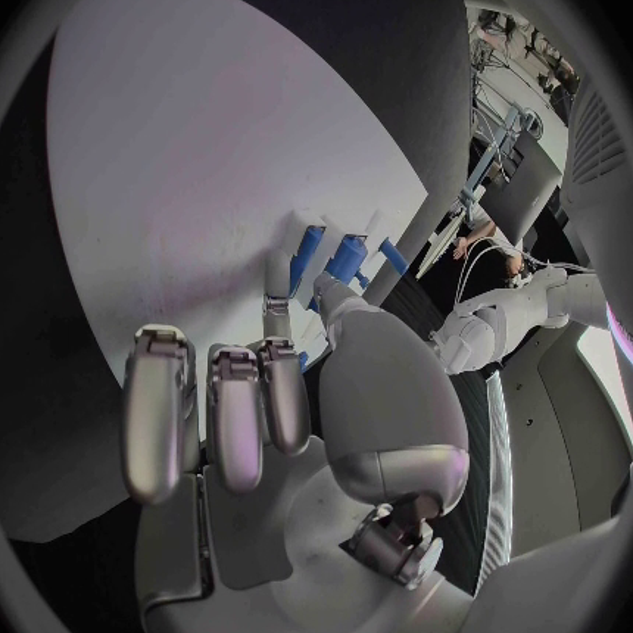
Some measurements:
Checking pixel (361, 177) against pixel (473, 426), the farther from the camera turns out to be pixel (473, 426).
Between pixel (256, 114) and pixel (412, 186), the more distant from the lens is pixel (412, 186).
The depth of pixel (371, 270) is 319 mm.
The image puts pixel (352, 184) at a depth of 137 mm.
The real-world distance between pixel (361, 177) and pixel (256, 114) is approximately 98 mm.
